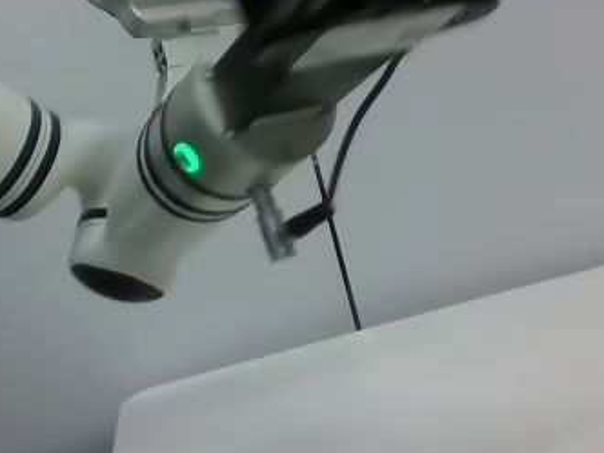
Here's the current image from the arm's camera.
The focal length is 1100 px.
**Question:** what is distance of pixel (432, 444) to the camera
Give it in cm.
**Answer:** It's about 61.4 cm away.

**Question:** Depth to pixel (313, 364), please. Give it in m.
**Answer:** Close to 0.789 m.

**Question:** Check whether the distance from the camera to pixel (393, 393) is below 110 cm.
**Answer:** yep

